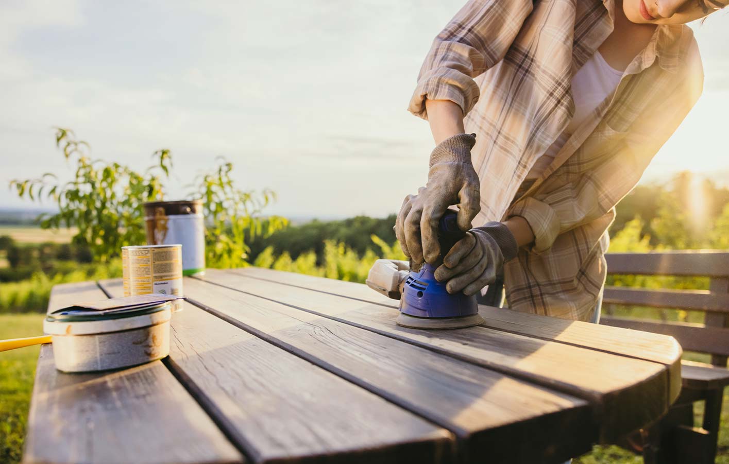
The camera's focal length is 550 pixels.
Which would the camera see as farther away: the orbital sander at x=435, y=294 or the metal paint can lid at x=105, y=319? Probably the orbital sander.
Need the closer of the point at x=506, y=176 and the leather work glove at x=439, y=198 to the camera. The leather work glove at x=439, y=198, it seems.
What's the depth to the paint can at x=108, y=337? Close to 64.0 cm.
How far is the point at x=524, y=195 from where the picture was taken? I'd estimate 121.2 cm.
Where along the depth axis is the point at x=661, y=395, counting from the camera? Maybe 61.3 cm.
